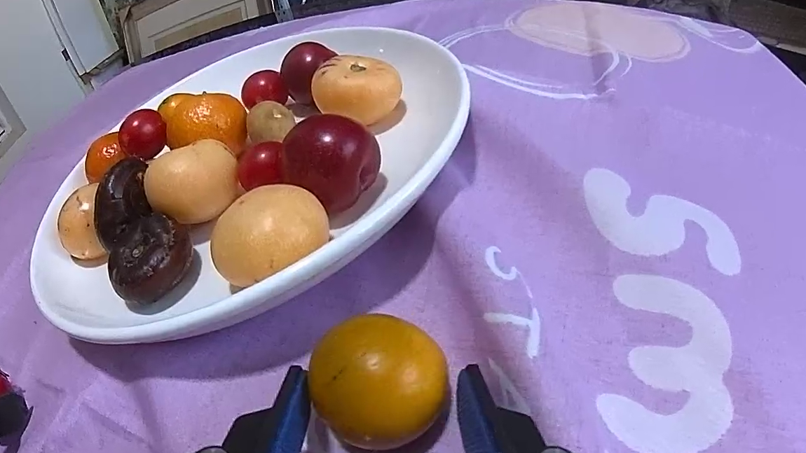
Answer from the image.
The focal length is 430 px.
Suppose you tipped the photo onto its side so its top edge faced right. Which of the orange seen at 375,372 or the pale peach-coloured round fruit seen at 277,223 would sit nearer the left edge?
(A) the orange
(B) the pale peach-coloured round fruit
A
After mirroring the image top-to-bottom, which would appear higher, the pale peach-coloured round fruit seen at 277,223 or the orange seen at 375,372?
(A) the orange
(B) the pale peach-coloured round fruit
A
